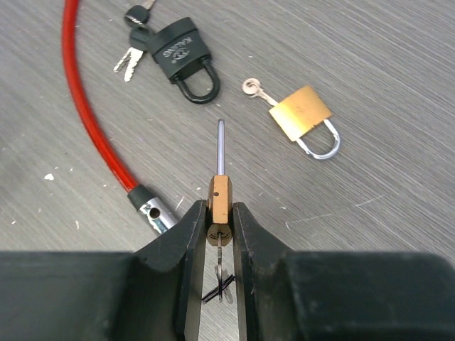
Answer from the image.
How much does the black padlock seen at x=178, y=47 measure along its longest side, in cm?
9.0 cm

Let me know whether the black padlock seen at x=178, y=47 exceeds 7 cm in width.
nope

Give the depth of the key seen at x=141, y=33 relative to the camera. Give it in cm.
30.7 cm

